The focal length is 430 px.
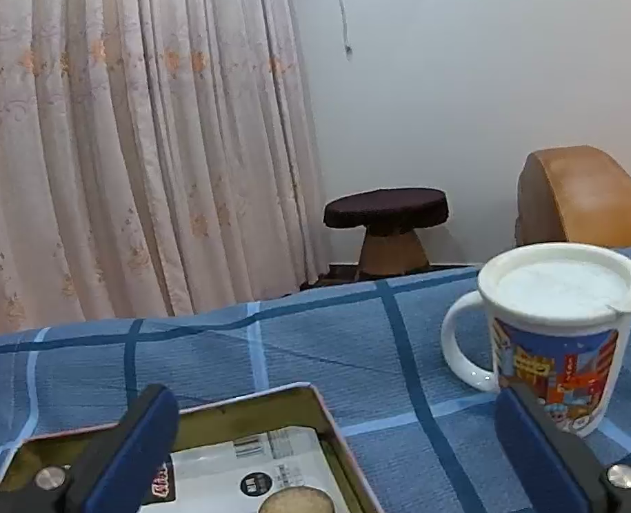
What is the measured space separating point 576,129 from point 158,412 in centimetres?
241.8

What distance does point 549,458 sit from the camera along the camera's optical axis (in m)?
0.072

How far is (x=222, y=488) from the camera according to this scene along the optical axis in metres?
0.217

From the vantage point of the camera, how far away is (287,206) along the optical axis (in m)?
2.306

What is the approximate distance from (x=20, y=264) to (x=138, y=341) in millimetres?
1040

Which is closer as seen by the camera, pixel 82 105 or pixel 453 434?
pixel 453 434

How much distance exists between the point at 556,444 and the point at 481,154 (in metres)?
2.381

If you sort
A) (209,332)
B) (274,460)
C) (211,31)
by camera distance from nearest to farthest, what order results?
(274,460) → (209,332) → (211,31)

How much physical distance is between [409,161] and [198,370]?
7.518 ft

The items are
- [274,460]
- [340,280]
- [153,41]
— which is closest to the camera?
[274,460]

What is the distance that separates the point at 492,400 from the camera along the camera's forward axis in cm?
25.6

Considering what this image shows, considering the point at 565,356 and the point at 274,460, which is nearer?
the point at 565,356

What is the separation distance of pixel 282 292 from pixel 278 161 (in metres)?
0.704

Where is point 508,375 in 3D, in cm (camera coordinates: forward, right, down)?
(21.1, 10.7, 6.6)

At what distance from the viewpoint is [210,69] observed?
175.1 centimetres

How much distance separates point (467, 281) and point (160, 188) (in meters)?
1.373

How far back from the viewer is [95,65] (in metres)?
1.157

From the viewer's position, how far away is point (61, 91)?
1.097 meters

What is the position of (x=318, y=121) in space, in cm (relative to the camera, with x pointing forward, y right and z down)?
(254.4, 1.7, -84.0)

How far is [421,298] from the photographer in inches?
12.28

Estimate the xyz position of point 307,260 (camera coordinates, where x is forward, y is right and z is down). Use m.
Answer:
(2.487, -0.045, 0.026)

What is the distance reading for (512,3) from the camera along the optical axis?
1.811m

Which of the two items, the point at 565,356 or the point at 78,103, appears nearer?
the point at 565,356
